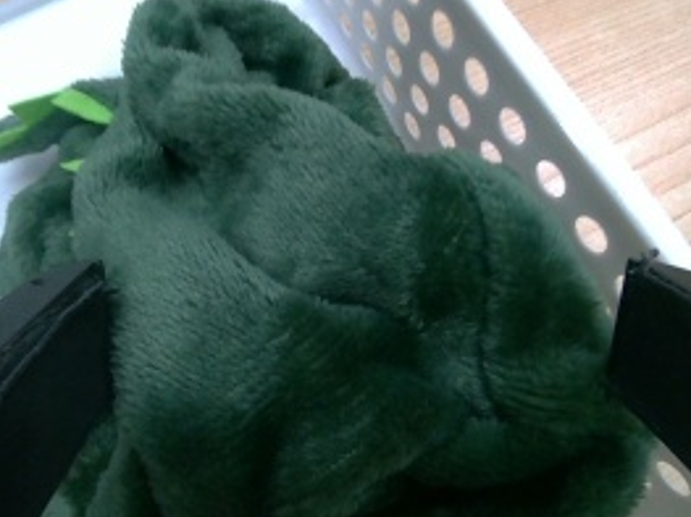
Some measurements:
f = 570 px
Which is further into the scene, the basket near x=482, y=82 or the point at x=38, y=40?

the point at x=38, y=40

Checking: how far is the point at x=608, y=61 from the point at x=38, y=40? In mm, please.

199 mm

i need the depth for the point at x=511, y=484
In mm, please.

106 mm

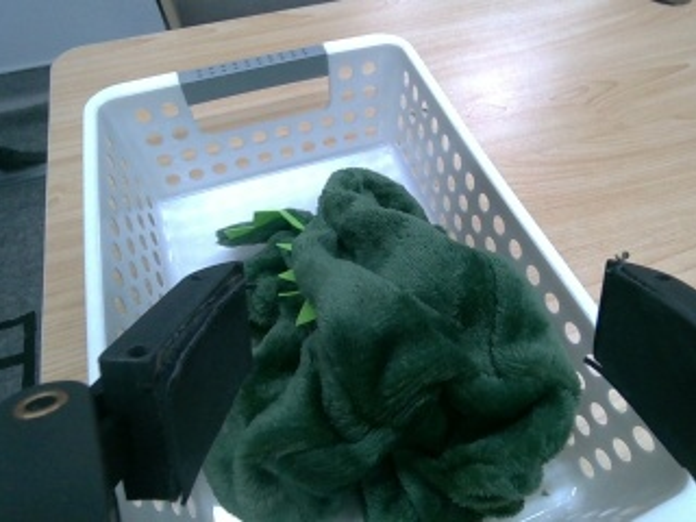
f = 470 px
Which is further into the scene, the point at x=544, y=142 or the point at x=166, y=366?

the point at x=544, y=142

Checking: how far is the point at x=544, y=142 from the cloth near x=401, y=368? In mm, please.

241 mm

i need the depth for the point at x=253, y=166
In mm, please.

298 mm

